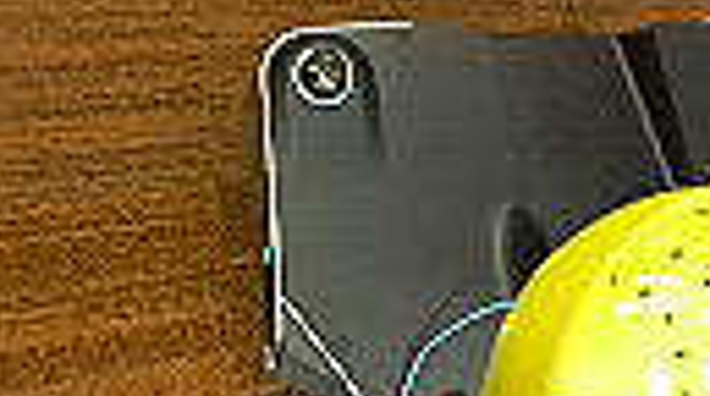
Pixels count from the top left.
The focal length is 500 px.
So which is further, the point at [305, 134] or the point at [156, 376]?
In this photo, of the point at [305, 134] and the point at [156, 376], the more distant one is the point at [156, 376].
Is the gap between the camera and the point at [531, 228] smaller than 1 m? True or false?
true
how far apart the point at [415, 316] and the point at [13, 250]
Measure in meters.
The 3D distance between the point at [415, 316] and the point at [13, 250] comes to 0.561 m.
In this picture, how far from the camera is the point at [2, 107]? Measure in meters.
The distance between the lens and the point at [2, 107] is 0.708 m.
Would you say the point at [173, 123] lies more than 2 m from where the camera is? True or false?
false
Would you say the point at [13, 250] is behind the point at [415, 316], depth-wise, from the camera's view? True or false?
true
